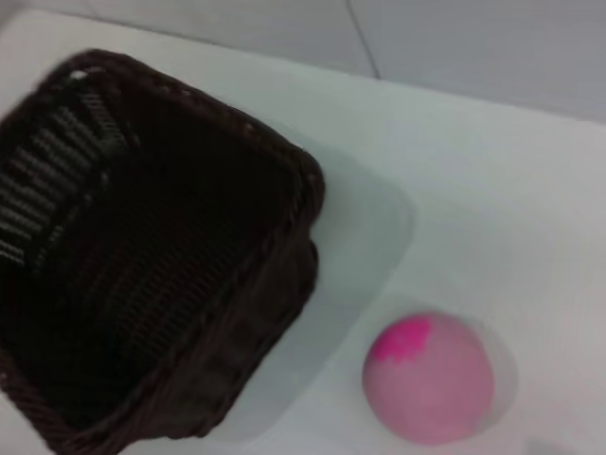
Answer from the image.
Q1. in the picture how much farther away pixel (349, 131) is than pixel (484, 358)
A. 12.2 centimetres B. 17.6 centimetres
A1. A

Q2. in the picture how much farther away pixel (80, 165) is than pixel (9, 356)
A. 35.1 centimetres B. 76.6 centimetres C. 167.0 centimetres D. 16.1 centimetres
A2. D

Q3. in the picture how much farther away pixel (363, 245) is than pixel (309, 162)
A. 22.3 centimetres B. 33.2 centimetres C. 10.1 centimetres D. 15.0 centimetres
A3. C

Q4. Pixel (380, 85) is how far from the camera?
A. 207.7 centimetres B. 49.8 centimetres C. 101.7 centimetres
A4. B

